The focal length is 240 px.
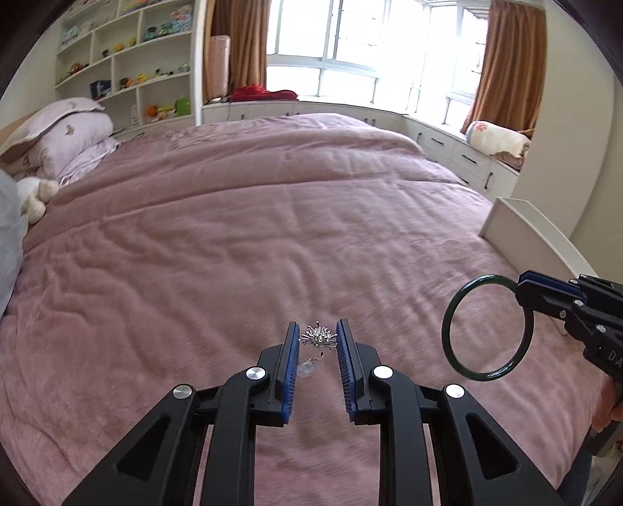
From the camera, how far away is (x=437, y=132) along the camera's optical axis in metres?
1.503

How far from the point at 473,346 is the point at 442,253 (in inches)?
6.87

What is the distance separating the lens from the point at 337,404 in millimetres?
192

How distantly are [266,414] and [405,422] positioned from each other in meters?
0.043

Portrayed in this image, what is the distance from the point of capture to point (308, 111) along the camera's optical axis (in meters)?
1.616

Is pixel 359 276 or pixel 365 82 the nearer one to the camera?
pixel 359 276

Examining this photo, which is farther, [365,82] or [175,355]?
[365,82]

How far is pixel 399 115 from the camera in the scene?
182.0 centimetres

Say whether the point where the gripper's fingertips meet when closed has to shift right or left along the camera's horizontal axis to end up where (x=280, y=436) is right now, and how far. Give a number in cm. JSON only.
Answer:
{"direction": "left", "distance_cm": 2.8}

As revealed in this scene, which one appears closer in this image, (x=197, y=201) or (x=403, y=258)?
(x=403, y=258)

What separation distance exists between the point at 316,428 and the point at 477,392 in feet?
0.586

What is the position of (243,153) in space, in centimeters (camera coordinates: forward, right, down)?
(57.7, -19.2, -31.3)

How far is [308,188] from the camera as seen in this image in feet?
1.584

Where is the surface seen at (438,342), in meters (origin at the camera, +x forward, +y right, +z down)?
(0.241, 0.143, 0.085)

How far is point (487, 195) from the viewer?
124.4 centimetres

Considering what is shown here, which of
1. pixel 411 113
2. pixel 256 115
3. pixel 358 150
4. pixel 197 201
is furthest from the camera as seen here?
pixel 411 113

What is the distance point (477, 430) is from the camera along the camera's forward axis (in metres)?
0.048

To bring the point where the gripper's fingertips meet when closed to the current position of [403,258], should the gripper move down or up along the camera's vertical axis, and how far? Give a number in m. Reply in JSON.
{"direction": "up", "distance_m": 0.050}

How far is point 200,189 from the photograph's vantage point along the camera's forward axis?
46.0cm

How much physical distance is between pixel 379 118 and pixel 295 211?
1978 mm

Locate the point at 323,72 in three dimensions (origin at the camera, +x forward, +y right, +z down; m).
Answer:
(1.860, 0.097, -2.032)

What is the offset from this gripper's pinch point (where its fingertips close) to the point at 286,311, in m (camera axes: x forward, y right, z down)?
(0.130, -0.031, 0.013)

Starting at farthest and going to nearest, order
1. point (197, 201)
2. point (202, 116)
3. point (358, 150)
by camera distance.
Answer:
point (202, 116)
point (358, 150)
point (197, 201)

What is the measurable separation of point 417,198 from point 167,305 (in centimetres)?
53.2

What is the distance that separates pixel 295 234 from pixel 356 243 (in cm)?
9.5

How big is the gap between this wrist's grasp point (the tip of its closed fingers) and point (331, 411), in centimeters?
11.0

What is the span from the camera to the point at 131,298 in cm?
26.2
